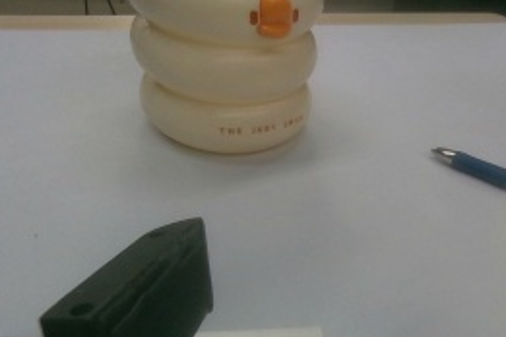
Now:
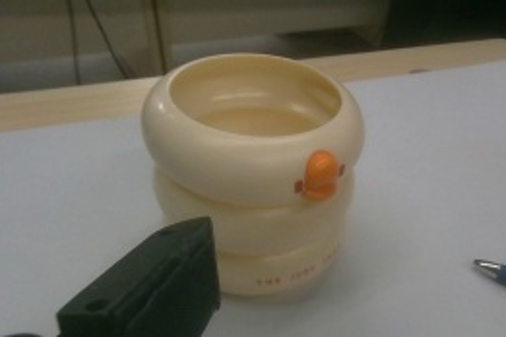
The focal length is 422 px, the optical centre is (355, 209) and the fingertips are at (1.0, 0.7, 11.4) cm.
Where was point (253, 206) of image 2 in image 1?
[213, 42]
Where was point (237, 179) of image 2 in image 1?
[198, 7]
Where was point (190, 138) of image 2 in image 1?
out of view
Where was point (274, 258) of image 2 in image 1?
[236, 109]
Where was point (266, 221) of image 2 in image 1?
[226, 61]
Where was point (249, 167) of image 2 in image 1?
out of view
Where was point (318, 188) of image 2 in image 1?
[272, 23]
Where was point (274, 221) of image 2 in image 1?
[234, 62]
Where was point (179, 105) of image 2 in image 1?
out of view
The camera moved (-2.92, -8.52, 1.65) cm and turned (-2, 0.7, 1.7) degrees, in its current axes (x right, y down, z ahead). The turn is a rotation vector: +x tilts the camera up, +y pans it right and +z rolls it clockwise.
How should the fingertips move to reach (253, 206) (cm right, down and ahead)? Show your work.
Same point in image 1: (213, 42)
Lens distortion: small
With the camera's turn undone = (213, 42) rotated by (2, -0.7, -1.7) degrees = (200, 28)
Disparity in y = 28 − 206 = -178 px
Pixels from centre = 28 − 209 = -181 px
Depth = (focal length × move down − pixels from centre × move ahead) ÷ disparity = (422 × (-8.52) − (-181) × 1.65) ÷ (-178) = (-3595.44 − (-298.65)) ÷ (-178) = -3296.79 ÷ (-178) = 18.5 cm
Right of the camera = (x − centre x) × depth ÷ focal length = (253 − 355) × 18.5 ÷ 422 = -4.5 cm
Down from the camera = (y − centre y) × depth ÷ focal length = (206 − 209) × 18.5 ÷ 422 = -0.1 cm
Offset = (right, down, depth) − fingertips = (-4.5, -0.1, 18.5) − (1.0, 0.7, 11.4) = (-5.5, -0.8, 7.1) cm
Would the fingertips close on that exact spot? no
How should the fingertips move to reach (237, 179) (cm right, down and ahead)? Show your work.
Same point in image 1: (198, 7)
Lens distortion: small
With the camera's turn undone = (198, 7) rotated by (2, -0.7, -1.7) degrees = (183, -7)
Disparity in y = -7 − 179 = -186 px
Pixels from centre = -7 − 209 = -216 px
Depth = (focal length × move down − pixels from centre × move ahead) ÷ disparity = (422 × (-8.52) − (-216) × 1.65) ÷ (-186) = (-3595.44 − (-356.4)) ÷ (-186) = -3239.04 ÷ (-186) = 17.4 cm
Right of the camera = (x − centre x) × depth ÷ focal length = (237 − 355) × 17.4 ÷ 422 = -4.9 cm
Down from the camera = (y − centre y) × depth ÷ focal length = (179 − 209) × 17.4 ÷ 422 = -1.2 cm
Offset = (right, down, depth) − fingertips = (-4.9, -1.2, 17.4) − (1.0, 0.7, 11.4) = (-5.9, -1.9, 6.0) cm
Would the fingertips close on that exact spot? no
